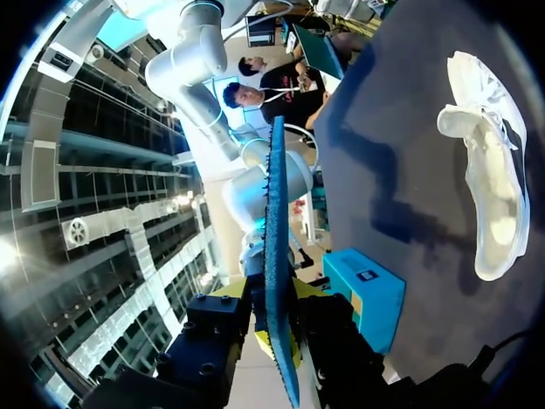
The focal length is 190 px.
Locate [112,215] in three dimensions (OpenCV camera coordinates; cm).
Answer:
(-335.8, 21.0, 278.7)

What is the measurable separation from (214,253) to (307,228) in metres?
5.176

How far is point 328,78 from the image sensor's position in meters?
0.918

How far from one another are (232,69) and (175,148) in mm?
5002

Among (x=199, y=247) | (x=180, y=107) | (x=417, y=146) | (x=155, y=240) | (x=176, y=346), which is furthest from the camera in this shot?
(x=199, y=247)

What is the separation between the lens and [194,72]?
28.8 cm

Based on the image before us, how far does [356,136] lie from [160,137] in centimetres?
645.2

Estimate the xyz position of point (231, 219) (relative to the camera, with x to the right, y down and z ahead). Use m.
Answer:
(-0.548, 0.206, 2.449)

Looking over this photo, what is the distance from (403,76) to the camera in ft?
0.814

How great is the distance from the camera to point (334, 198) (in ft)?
2.844

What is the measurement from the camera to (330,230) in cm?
99.8

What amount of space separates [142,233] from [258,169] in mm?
4557

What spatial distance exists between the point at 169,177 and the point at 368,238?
21.099 feet

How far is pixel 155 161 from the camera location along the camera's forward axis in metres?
4.806

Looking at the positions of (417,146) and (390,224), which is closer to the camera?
(417,146)

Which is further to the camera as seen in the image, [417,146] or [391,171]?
[391,171]

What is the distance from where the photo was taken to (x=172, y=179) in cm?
574.4

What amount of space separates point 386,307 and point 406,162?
365 millimetres

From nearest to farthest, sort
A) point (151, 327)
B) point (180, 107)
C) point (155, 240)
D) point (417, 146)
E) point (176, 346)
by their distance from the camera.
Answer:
point (176, 346) < point (417, 146) < point (180, 107) < point (151, 327) < point (155, 240)

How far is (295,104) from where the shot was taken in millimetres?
1177

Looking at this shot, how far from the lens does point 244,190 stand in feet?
1.182

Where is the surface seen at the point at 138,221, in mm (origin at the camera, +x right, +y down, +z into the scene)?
(-3197, 393, 3558)

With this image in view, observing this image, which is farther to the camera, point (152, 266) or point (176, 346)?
point (152, 266)
